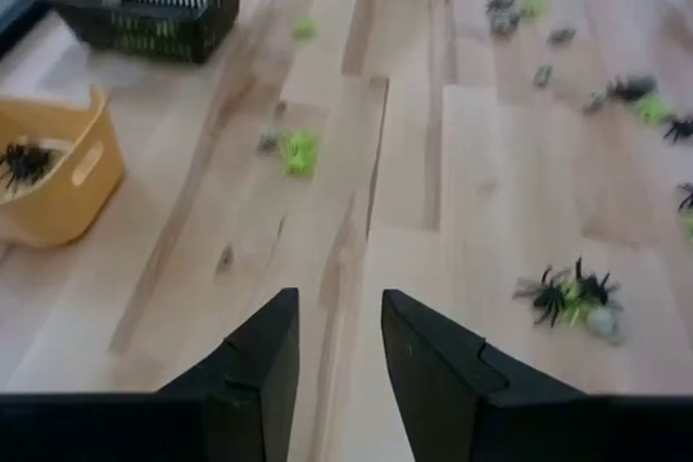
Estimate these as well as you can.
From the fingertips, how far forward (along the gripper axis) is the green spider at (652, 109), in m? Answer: It's 0.235 meters.
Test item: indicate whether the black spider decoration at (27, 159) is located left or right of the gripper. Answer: Going by the photo, left.
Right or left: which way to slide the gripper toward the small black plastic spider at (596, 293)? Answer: Right, that's it.
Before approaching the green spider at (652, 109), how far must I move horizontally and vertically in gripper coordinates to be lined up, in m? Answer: The alignment correction needed for the green spider at (652, 109) in the gripper frame is 0.257 meters right and 0.038 meters up.
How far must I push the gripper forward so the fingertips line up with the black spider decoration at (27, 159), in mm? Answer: 204 millimeters forward.
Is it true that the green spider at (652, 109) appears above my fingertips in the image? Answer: Yes.
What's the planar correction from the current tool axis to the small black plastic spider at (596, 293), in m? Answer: The gripper should go 0.154 meters right and 0.055 meters down.
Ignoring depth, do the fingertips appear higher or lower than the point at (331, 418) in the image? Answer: In the image, the fingertips appear higher than the point at (331, 418).
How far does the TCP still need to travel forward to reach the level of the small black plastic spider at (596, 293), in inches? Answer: Still 4.4 inches.
